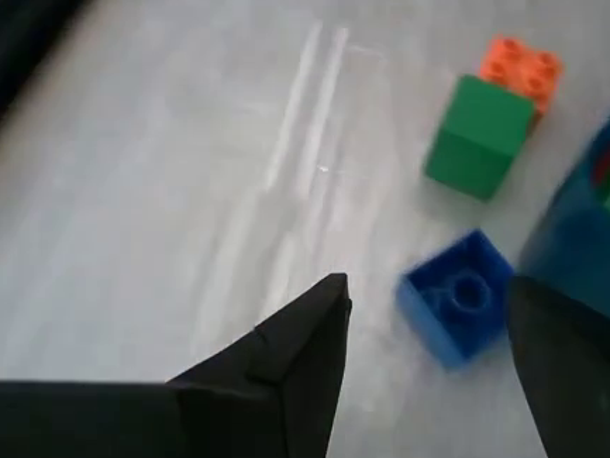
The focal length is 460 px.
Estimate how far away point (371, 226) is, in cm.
17.9
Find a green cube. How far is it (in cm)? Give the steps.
Pixel: (482, 131)
Endpoints: (457, 190), (501, 87)
Size in the image = √((501 - 457)² + (190 - 87)²) = 112 px
Physical size ≈ 4.2 cm
Depth = focal length × physical size / size in the image = 460 × 4.2 / 112 = 17.2 cm
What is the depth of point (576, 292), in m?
0.138
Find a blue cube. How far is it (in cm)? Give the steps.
Pixel: (450, 292)
Endpoints: (417, 331), (509, 266)
Size in the image = √((509 - 417)² + (331 - 266)²) = 113 px
Physical size ≈ 3.7 cm
Depth = focal length × physical size / size in the image = 460 × 3.7 / 113 = 15.1 cm
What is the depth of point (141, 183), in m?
0.176
